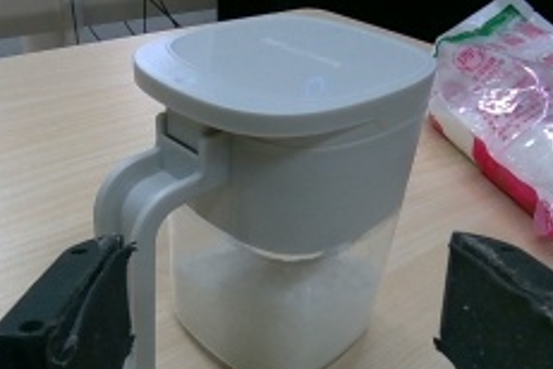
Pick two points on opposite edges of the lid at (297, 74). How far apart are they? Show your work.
Real size ≈ 8.4 cm
Opposite edges: (135, 74), (432, 74)
Apparent size = 432 − 135 = 297 px
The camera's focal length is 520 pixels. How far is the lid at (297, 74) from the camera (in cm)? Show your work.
Depth = focal length × real size / apparent size = 520 × 8.4 / 297 = 14.7 cm
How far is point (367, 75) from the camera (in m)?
0.148
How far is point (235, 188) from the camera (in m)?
0.148
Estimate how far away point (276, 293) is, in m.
0.168
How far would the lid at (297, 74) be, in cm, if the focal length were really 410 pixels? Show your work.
Depth = focal length × real size / apparent size = 410 × 8.4 / 297 = 11.6 cm
